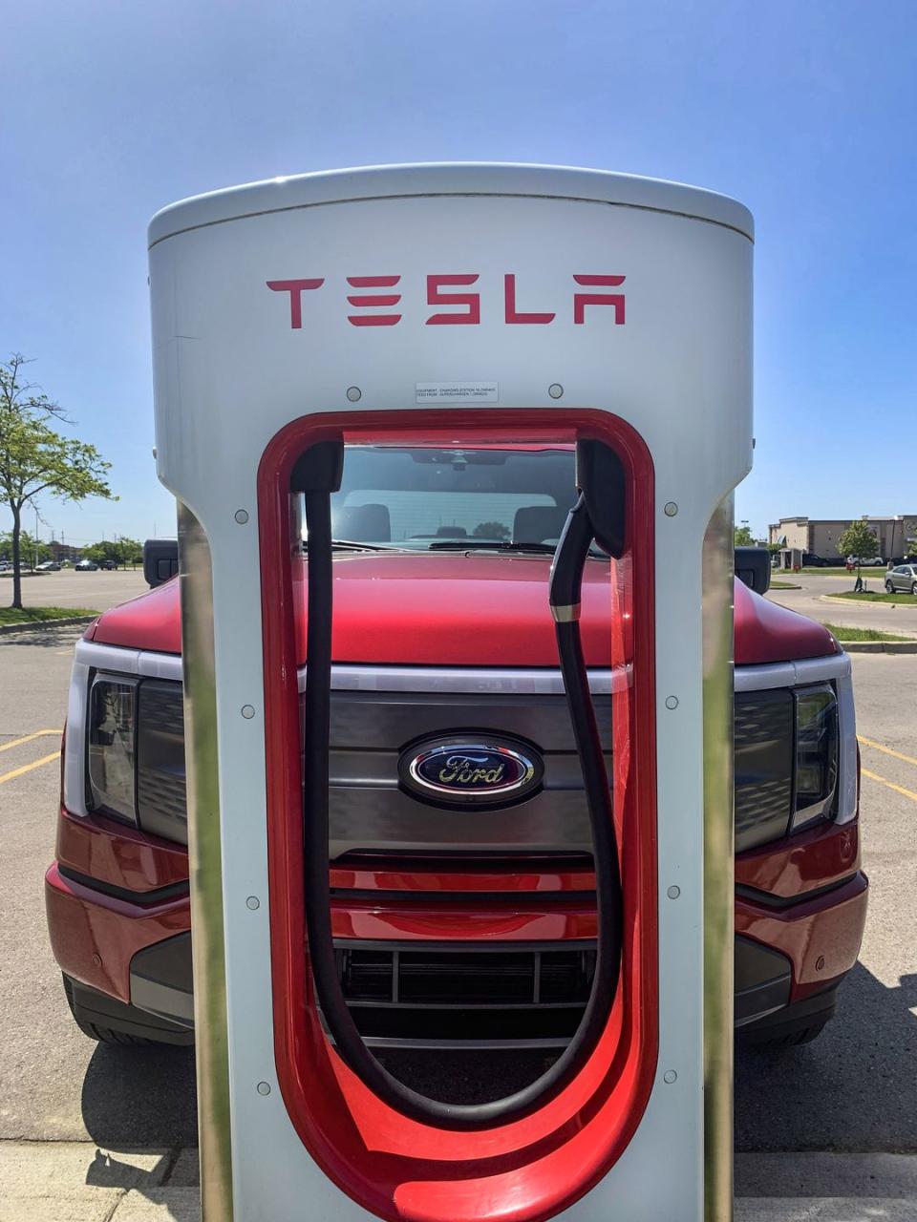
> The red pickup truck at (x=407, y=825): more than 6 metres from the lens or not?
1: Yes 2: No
2
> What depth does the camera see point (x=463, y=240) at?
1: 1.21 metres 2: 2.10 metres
2
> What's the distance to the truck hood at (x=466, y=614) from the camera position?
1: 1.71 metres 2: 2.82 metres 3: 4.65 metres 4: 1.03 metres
2
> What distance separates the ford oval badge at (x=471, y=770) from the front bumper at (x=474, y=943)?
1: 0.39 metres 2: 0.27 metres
1
